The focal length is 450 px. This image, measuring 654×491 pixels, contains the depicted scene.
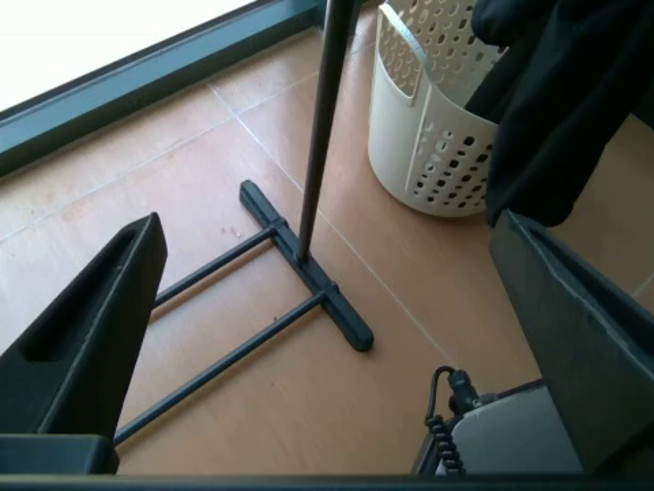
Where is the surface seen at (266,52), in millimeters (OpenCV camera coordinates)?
(-162, -514, 1178)

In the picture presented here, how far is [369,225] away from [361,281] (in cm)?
12.9

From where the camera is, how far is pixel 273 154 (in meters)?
1.013

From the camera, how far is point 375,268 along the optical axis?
0.898m

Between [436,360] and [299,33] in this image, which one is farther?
[299,33]

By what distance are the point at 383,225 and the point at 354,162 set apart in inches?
6.83

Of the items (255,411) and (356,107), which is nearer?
(255,411)

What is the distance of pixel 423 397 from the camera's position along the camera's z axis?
0.796 metres

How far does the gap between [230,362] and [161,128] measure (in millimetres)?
581

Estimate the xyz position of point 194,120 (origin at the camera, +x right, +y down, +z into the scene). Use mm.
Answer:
(-316, -297, 1042)

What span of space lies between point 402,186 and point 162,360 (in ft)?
1.859

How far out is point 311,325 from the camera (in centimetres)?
83.8

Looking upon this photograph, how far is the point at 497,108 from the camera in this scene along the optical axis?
676 millimetres

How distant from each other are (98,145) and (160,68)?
232 millimetres

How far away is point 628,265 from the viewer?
0.958 meters

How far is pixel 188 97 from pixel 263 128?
21.3cm

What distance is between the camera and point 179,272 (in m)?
0.866

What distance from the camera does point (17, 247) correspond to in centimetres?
85.9

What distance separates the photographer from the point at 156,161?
97.9 cm

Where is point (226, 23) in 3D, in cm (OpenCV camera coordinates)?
(-25.7, -56.9, 112.6)

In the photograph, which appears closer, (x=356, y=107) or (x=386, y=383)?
(x=386, y=383)
